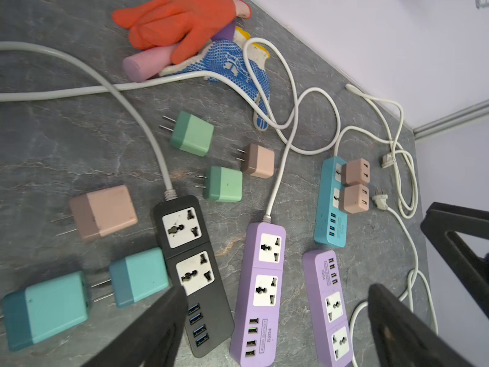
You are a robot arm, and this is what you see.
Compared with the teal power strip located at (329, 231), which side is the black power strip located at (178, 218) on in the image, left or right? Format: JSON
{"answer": "left"}

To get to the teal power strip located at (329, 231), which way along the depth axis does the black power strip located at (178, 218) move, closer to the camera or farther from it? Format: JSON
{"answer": "farther"}

